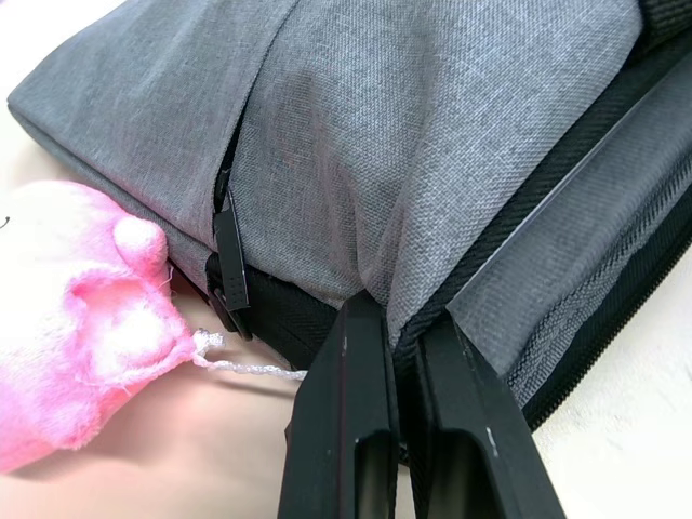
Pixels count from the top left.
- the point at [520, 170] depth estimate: 79 millimetres
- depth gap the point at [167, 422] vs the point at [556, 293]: 40 millimetres
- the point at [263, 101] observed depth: 118 millimetres
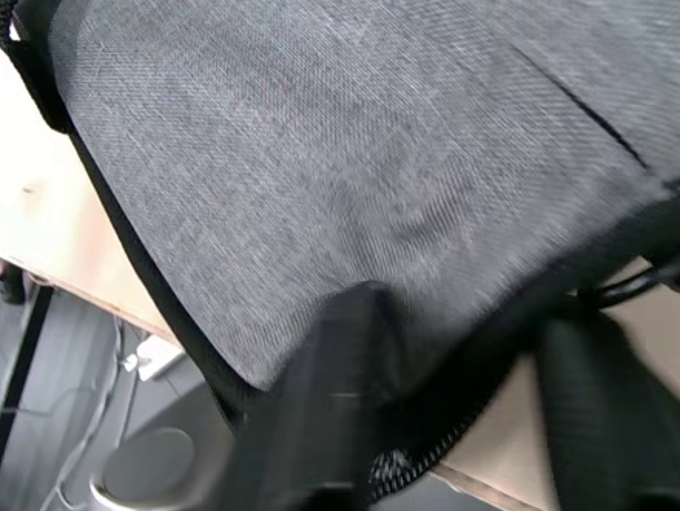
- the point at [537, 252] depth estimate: 77 millimetres
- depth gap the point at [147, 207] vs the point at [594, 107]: 54 millimetres
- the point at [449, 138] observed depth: 88 millimetres
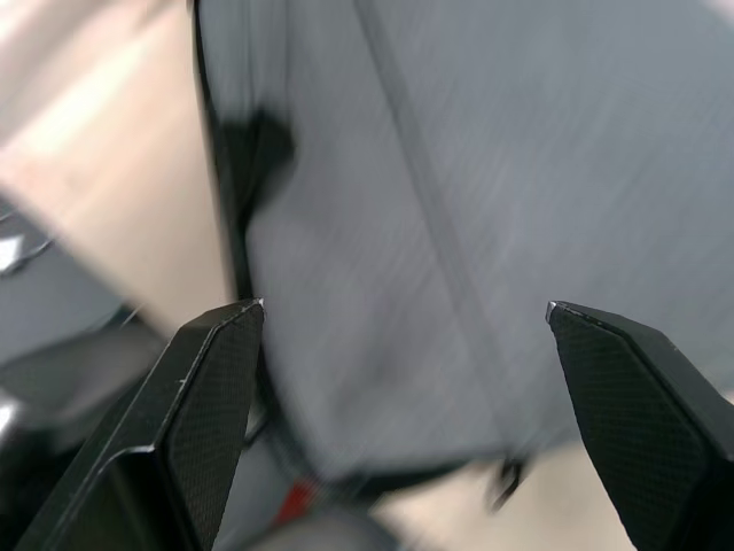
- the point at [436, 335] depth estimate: 180 millimetres
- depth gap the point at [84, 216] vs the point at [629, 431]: 185 millimetres
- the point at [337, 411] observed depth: 176 millimetres
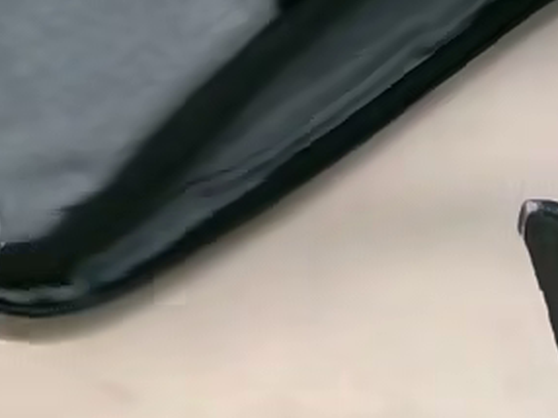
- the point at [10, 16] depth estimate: 200 millimetres
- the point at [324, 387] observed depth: 180 millimetres
